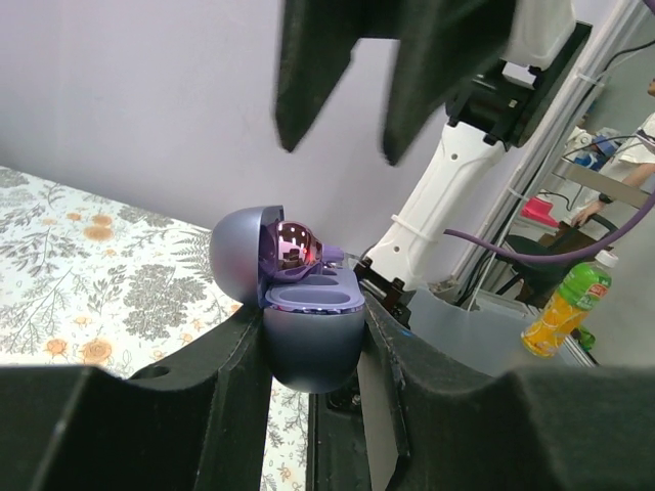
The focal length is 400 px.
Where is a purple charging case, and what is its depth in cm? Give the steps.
Pixel: (312, 314)
Opposite edges: (242, 209), (347, 378)
Apparent size = √((347 - 242)² + (378 - 209)²) = 199 px
Actual size ≈ 5.3 cm
Depth = focal length · actual size / apparent size = 400 · 5.3 / 199 = 10.7 cm
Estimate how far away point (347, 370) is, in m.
0.107
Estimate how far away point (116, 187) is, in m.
0.734
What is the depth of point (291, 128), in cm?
11.6
